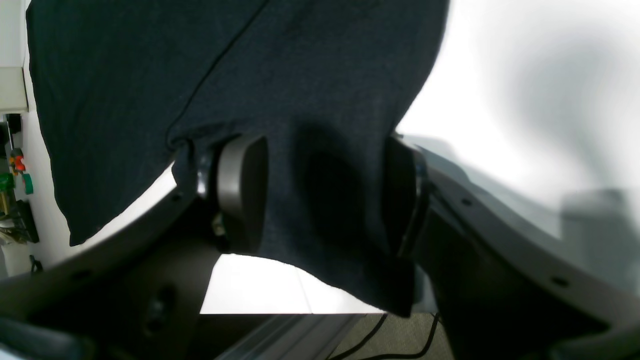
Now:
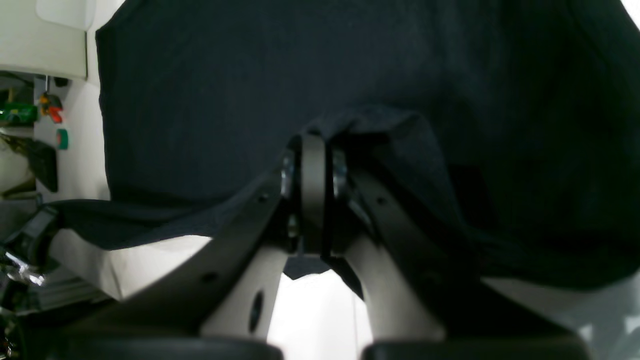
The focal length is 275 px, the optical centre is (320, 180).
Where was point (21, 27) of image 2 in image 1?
out of view
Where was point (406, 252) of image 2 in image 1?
on the gripper
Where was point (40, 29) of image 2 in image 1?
out of view
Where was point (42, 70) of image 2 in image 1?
out of view
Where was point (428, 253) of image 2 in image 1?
on the gripper
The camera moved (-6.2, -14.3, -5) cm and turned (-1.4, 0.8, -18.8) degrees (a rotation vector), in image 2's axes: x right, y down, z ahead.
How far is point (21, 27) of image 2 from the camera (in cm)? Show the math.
Match in image 1: out of view, so can't triangulate
Depth ≈ 50.0 cm
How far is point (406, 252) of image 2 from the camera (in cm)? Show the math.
Match in image 1: it moves with the camera, so can't triangulate
Depth ≈ 6.4 cm
